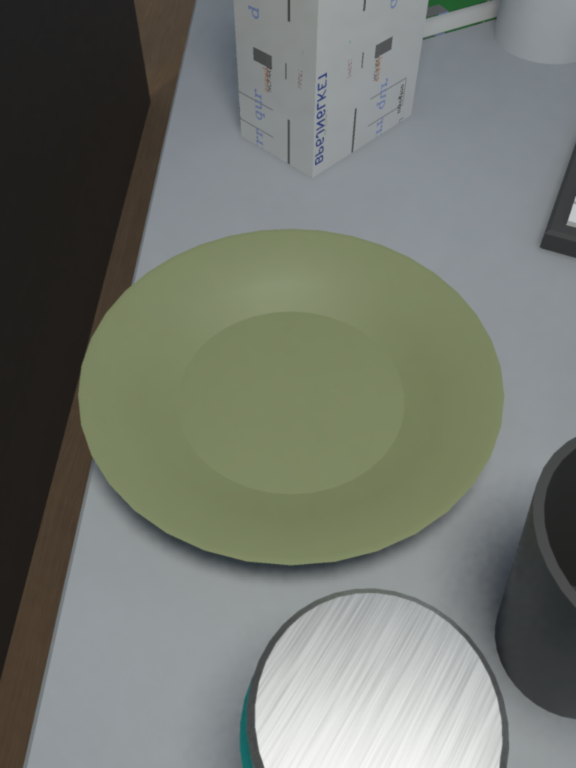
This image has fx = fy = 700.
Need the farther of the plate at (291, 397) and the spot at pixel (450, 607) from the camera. plate at (291, 397)
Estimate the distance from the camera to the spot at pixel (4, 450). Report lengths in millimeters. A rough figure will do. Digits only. 1029
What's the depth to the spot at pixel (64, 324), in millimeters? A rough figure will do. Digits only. 1283
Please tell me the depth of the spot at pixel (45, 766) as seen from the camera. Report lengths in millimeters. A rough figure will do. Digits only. 240
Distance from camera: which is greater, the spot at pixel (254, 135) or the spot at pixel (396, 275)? spot at pixel (254, 135)
